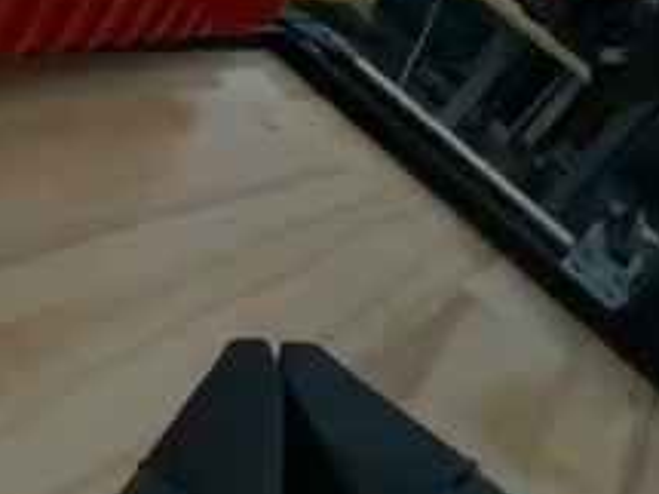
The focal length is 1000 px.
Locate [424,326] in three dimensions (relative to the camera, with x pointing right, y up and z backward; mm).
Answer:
(51, -44, -570)

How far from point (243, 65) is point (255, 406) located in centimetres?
66.1

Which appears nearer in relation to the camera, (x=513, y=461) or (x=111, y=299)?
(x=111, y=299)

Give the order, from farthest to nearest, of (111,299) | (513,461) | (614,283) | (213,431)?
(614,283), (513,461), (111,299), (213,431)

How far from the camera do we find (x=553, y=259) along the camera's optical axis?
76.9 centimetres

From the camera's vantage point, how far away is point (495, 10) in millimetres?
2907

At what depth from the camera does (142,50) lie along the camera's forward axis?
24.69 inches

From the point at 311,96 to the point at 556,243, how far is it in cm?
22.3

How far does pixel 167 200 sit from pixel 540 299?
0.339 meters

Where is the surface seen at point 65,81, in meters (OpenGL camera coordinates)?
(-0.144, 0.090, -0.525)

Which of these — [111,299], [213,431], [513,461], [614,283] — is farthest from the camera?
[614,283]

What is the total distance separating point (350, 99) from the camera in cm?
80.0

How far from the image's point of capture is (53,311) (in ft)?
1.209

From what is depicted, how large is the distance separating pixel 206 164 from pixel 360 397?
0.473 metres

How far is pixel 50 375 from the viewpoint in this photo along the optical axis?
1.116 ft

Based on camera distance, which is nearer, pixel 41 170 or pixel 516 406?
pixel 41 170

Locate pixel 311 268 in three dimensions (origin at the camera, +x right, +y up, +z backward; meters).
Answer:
(-0.012, -0.011, -0.535)

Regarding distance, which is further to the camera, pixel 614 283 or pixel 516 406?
pixel 614 283

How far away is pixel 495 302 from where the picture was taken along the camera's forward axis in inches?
26.44

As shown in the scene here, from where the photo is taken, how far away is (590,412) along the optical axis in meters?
0.624

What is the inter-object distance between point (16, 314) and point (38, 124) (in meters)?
0.148

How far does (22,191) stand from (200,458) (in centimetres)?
36.5

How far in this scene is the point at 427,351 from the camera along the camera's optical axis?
0.547 meters
